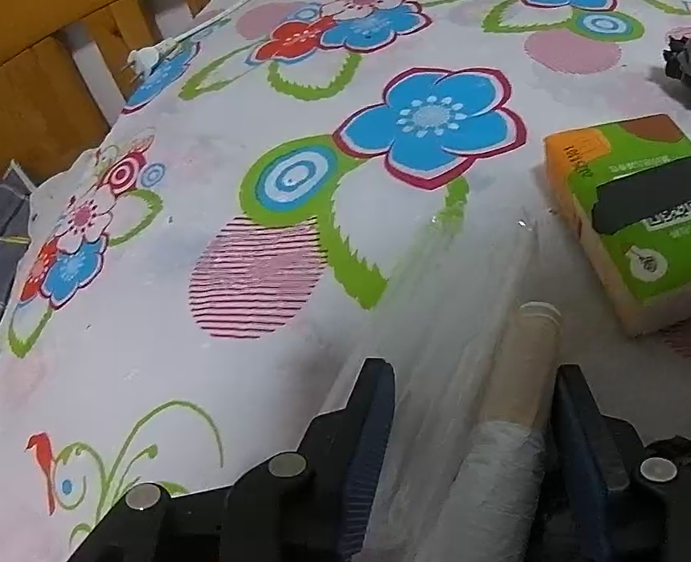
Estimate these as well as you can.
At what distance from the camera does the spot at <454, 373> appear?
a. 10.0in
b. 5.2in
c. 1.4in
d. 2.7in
b
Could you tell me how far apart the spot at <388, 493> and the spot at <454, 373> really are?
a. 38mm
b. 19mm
a
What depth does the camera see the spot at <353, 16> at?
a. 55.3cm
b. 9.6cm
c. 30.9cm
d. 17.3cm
c
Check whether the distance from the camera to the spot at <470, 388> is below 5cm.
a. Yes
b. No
b
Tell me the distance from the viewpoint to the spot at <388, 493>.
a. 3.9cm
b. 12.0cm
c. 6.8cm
b
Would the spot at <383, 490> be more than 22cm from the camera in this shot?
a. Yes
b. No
b
